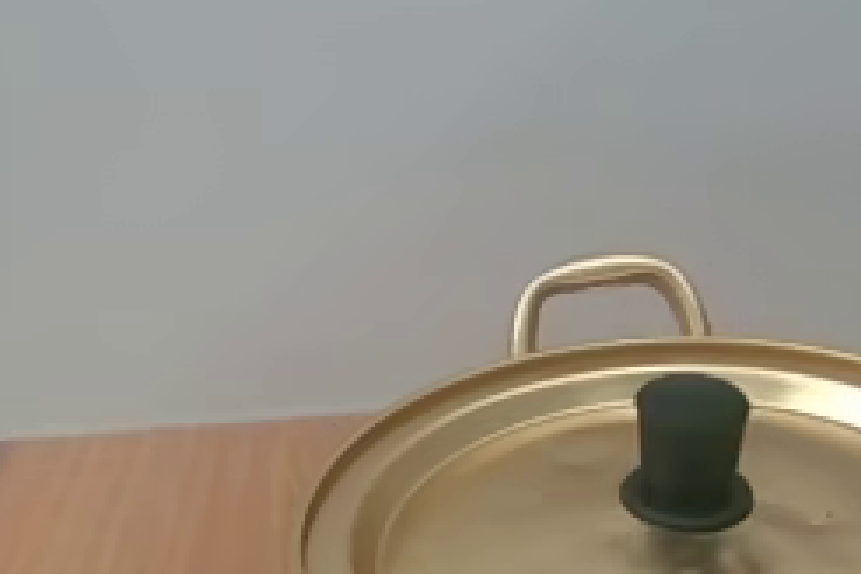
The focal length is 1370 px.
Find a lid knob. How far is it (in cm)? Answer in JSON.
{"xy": [684, 488], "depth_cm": 27.8}
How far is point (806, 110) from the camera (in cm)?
46.1
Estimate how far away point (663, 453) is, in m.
0.28
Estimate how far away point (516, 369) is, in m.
0.35
